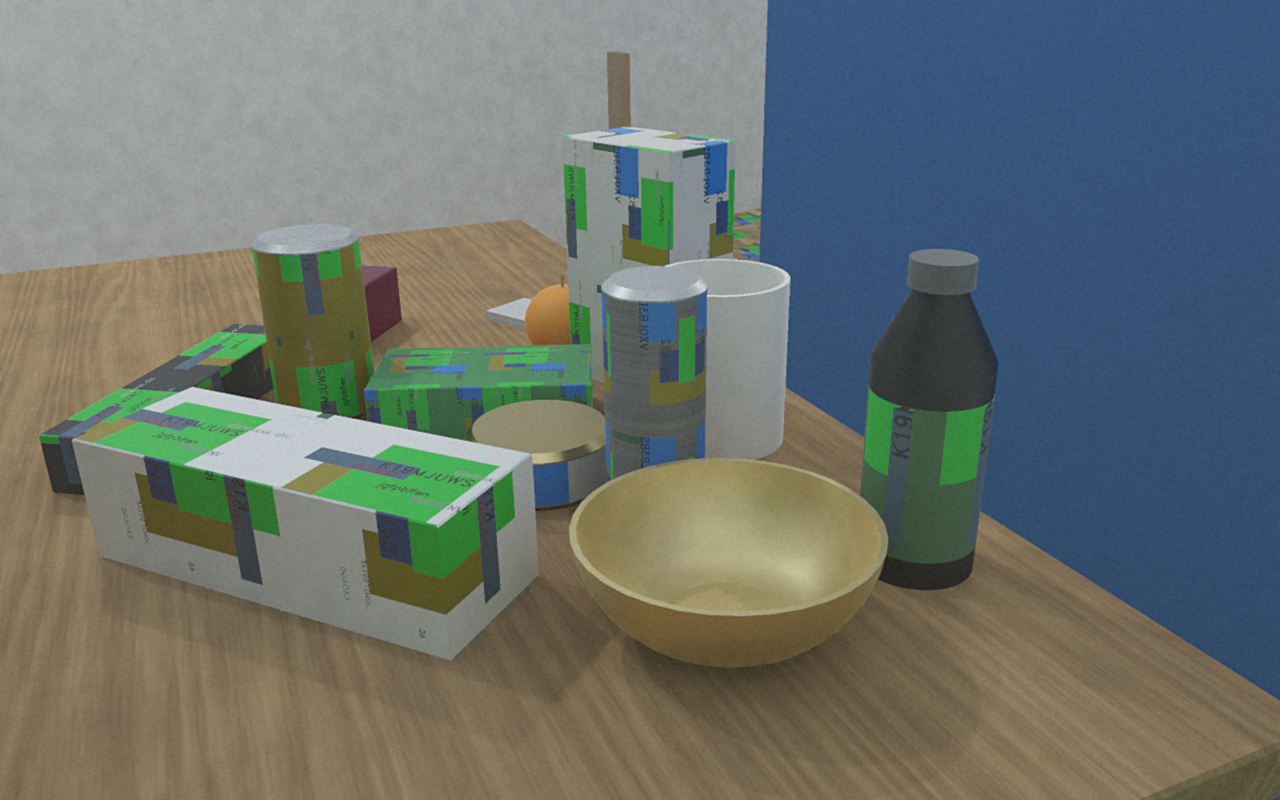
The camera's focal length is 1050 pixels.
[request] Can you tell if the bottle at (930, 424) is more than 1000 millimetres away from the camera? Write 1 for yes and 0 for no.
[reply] 0
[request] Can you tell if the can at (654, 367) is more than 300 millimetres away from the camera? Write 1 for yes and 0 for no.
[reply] 1
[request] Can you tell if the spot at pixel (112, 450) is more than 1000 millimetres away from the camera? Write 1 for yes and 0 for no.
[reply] 0
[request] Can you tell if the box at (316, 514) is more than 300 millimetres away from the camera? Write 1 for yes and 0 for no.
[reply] 1
